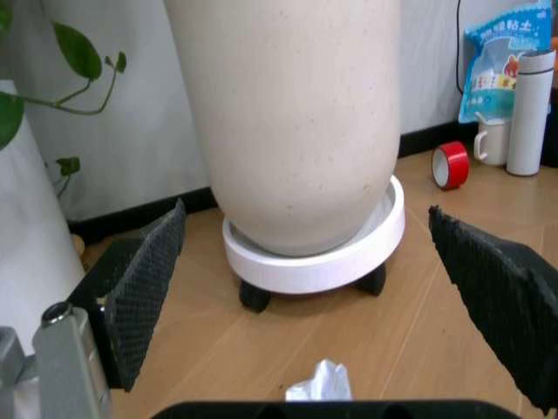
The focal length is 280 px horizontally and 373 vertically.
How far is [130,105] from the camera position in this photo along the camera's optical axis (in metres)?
0.911

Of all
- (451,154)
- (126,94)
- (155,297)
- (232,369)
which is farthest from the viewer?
(126,94)

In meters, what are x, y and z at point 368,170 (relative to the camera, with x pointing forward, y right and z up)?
(0.451, 0.144, 0.049)

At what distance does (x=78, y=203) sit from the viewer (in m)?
0.996

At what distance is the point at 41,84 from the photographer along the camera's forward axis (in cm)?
87.1

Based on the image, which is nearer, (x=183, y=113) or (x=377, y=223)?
(x=377, y=223)

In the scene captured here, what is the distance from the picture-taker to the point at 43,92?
876 millimetres

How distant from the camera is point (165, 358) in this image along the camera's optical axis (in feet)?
1.750

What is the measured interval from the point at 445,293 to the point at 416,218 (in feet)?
0.715

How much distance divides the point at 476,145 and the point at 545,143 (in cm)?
14.8

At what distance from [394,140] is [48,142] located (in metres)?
1.067

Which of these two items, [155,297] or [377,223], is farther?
[377,223]

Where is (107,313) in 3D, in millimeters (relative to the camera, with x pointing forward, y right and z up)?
(73, -45, -20)

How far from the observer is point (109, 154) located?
95.3 centimetres

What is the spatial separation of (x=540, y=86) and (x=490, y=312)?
2.751 ft

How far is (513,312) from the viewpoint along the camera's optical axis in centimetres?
7.9

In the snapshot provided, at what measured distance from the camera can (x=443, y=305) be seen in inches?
19.38

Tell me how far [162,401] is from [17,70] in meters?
0.912

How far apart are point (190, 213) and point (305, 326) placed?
62.8 centimetres

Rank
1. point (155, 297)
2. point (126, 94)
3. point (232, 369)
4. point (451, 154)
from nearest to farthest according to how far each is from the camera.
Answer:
point (155, 297)
point (232, 369)
point (451, 154)
point (126, 94)

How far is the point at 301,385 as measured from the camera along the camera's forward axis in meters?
0.411

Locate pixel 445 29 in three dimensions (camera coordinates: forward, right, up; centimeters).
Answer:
(88.3, 52.7, 43.1)

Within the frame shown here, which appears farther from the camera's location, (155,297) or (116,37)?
(116,37)
